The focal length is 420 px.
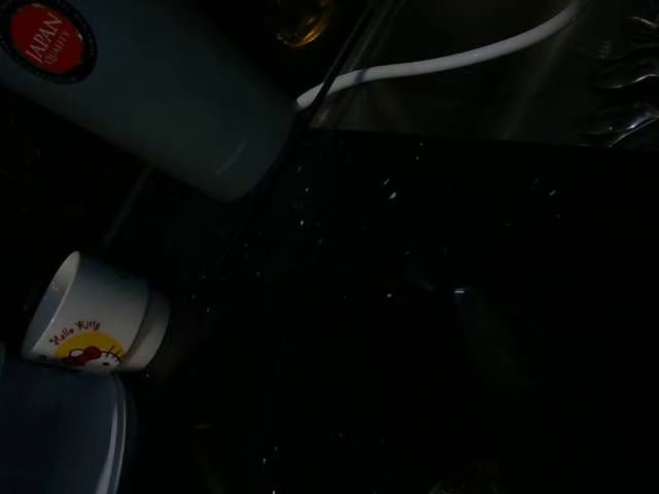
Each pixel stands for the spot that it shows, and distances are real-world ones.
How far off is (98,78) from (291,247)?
14.8 cm

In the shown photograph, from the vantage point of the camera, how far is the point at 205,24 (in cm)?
27.7

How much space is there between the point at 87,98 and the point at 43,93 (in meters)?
0.02

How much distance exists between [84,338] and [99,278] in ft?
0.14

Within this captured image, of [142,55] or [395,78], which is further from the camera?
[395,78]

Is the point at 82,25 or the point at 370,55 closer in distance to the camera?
the point at 82,25

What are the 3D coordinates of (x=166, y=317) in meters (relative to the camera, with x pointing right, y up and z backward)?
(-0.127, -0.055, -0.321)

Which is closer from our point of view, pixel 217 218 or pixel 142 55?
pixel 142 55

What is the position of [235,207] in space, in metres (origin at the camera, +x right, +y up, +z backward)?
(-0.074, 0.030, -0.321)

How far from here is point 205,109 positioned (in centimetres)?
27.9

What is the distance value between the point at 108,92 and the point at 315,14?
0.20 m

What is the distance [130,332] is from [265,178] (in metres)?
0.15

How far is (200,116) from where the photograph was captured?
279mm

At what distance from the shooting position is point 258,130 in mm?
307

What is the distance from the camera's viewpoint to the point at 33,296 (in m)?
0.41

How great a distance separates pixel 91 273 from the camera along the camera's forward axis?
12.10 inches

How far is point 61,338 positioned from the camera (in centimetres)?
29.5

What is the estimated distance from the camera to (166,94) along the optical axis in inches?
10.26

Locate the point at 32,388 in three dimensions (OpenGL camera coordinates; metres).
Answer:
(-0.218, -0.104, -0.301)

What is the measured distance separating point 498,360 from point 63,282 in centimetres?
35.9

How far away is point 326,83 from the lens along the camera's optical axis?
1.058ft
